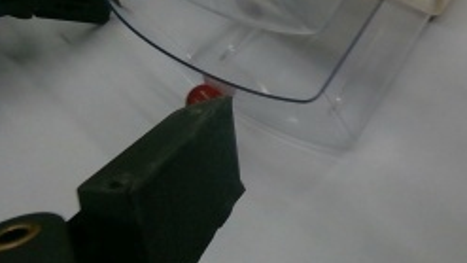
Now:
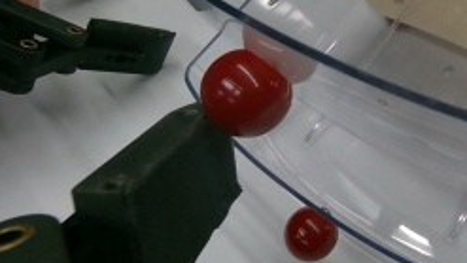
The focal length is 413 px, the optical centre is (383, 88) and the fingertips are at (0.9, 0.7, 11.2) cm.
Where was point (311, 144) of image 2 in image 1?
[225, 61]
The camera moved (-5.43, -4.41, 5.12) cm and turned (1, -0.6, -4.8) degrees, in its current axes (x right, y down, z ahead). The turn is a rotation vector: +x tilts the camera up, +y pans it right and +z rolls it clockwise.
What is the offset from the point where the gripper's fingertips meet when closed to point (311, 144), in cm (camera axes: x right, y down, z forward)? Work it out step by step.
Match in image 1: (225, 61)
Lens distortion: small
With the camera's turn undone = (225, 61) rotated by (-1, 0.6, 4.8) degrees = (233, 55)
Parallax in y = 55 − 144 = -89 px
Pixels from centre = 55 − 88 = -33 px
Depth = (focal length × move down − pixels from centre × move ahead) / parallax = (413 × (-4.41) − (-33) × 5.12) / (-89) = (-1821.33 − (-168.96)) / (-89) = -1652.37 / (-89) = 18.6 cm
Right of the camera = (x − centre x) × depth / focal length = (311 − 383) × 18.6 / 413 = -3.2 cm
Down from the camera = (y − centre y) × depth / focal length = (144 − 88) × 18.6 / 413 = 2.5 cm
Offset = (right, down, depth) − fingertips = (-3.2, 2.5, 18.6) − (0.9, 0.7, 11.2) = (-4.1, 1.8, 7.4) cm
Is that point where the fingertips would close? no
